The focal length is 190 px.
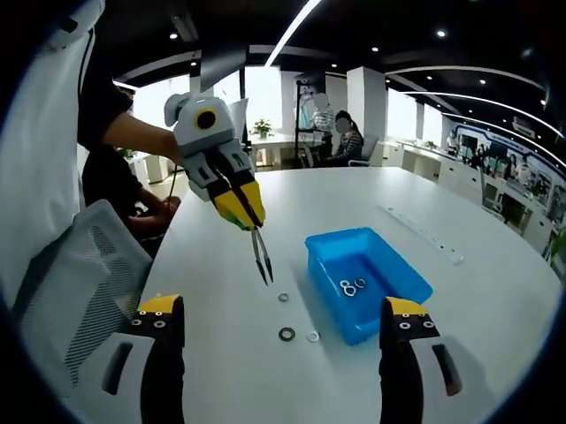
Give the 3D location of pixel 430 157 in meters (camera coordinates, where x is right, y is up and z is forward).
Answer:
(2.443, 0.979, 2.312)

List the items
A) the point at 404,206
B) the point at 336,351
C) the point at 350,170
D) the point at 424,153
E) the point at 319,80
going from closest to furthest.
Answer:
the point at 336,351 < the point at 404,206 < the point at 350,170 < the point at 319,80 < the point at 424,153

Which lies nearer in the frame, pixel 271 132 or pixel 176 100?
pixel 176 100

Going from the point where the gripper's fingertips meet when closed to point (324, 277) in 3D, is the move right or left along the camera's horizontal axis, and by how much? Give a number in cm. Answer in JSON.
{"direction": "right", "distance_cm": 4.7}

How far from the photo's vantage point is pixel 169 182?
132.69 inches

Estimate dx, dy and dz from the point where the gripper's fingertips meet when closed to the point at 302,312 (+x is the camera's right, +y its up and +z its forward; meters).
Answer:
(0.020, -0.062, 0.091)

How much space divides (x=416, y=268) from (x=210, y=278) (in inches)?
13.80

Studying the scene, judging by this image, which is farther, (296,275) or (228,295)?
(296,275)

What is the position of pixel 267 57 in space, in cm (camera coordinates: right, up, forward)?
(-37.2, 353.1, 304.7)

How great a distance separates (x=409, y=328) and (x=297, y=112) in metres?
2.066

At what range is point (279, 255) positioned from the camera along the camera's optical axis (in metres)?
0.320

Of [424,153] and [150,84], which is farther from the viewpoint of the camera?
[150,84]

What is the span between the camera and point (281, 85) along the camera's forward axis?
3.636m

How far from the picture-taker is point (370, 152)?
2.011 meters

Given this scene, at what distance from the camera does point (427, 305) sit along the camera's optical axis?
0.632 ft

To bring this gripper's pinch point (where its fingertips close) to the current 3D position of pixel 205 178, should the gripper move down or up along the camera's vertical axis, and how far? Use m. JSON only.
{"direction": "up", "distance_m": 0.103}

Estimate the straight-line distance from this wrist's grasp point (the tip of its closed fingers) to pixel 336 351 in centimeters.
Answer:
11.1

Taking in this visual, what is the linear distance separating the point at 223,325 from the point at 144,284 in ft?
0.627

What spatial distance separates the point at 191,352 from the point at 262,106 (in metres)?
4.490

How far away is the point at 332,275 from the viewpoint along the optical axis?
272mm

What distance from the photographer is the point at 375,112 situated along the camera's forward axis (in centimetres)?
341.9

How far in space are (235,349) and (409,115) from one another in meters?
6.331

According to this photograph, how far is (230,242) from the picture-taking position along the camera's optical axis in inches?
13.95

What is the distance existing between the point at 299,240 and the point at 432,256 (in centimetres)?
28.2

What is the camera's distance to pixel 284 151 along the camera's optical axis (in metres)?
2.856

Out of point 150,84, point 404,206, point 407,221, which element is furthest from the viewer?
point 150,84

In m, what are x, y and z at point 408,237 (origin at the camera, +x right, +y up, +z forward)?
(0.278, -0.047, 0.352)
